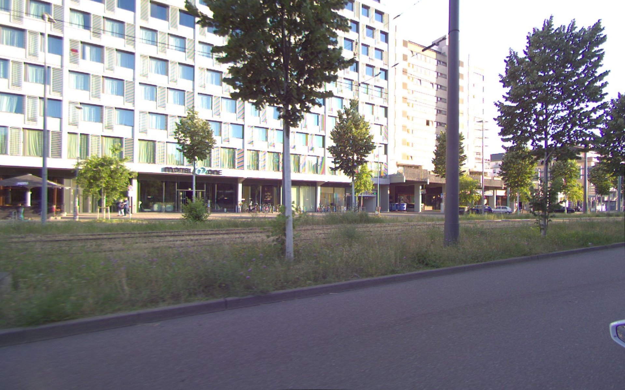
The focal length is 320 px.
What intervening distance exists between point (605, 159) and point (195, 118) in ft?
71.1

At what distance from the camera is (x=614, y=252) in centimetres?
926

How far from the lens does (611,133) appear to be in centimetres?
1652

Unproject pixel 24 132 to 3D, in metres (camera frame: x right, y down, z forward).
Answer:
(-25.89, -5.59, 28.59)

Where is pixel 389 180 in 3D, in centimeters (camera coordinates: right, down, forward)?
(1401, -300, 6017)

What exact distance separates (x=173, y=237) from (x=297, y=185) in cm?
4402

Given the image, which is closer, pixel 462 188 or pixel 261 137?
pixel 261 137

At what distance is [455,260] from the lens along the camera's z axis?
7.11m

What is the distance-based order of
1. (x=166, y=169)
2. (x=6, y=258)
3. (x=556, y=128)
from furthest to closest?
(x=166, y=169) > (x=556, y=128) > (x=6, y=258)

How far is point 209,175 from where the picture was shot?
38576 mm

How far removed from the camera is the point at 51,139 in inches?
1163

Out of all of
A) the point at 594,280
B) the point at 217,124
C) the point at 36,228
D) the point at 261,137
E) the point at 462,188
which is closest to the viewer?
the point at 594,280

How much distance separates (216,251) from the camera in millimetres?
7180

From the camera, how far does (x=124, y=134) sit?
32.2 m

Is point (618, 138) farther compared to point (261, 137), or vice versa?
point (261, 137)

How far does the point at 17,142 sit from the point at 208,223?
25797mm

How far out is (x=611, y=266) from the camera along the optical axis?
294 inches

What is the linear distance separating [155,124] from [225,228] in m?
25.7

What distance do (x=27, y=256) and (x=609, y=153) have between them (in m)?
24.2

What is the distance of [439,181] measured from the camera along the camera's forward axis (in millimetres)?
59223

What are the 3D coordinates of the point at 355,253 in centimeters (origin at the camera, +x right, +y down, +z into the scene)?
(83, 109, 653)

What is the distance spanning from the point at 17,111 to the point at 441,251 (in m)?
36.7

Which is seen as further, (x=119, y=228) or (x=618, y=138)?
(x=618, y=138)
